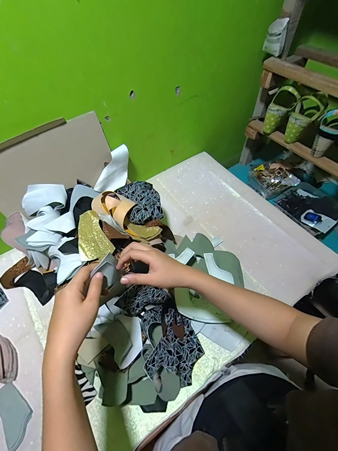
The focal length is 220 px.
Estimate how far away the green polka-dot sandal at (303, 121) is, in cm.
69.0
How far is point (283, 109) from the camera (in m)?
0.692
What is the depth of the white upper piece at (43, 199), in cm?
56.3
